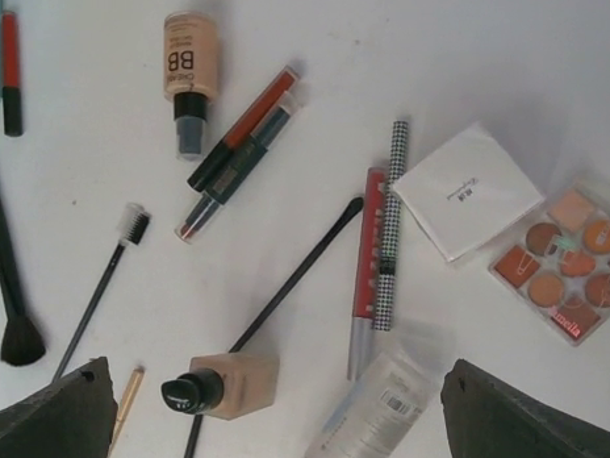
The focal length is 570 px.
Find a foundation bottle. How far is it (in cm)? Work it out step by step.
Pixel: (228, 386)
Edge pixels: (220, 354), (220, 417)
Apparent size = 417 - 354 = 63 px
Physical size ≈ 3.5 cm
Depth = focal length * physical size / apparent size = 570 * 3.5 / 63 = 31.7 cm
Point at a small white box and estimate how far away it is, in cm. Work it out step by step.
Pixel: (467, 192)
Edge pixels: (423, 225), (512, 158)
Apparent size = sqrt((512 - 423)^2 + (225 - 158)^2) = 111 px
Physical size ≈ 5.5 cm
Depth = focal length * physical size / apparent size = 570 * 5.5 / 111 = 28.2 cm
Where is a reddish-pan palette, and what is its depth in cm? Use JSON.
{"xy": [580, 258], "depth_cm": 30.8}
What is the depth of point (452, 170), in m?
0.293
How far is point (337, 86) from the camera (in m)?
0.366
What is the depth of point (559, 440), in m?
0.092
